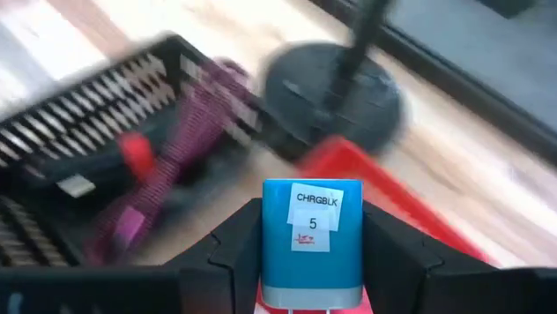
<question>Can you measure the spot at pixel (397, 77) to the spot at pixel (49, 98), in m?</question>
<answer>0.293 m</answer>
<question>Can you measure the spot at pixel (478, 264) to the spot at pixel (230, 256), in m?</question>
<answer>0.054 m</answer>
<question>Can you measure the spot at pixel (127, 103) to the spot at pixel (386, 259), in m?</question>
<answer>0.195 m</answer>
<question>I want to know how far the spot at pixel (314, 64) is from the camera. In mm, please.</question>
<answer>241 mm</answer>
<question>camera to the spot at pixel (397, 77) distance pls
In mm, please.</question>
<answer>299 mm</answer>
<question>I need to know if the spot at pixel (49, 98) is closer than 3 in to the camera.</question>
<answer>nope</answer>
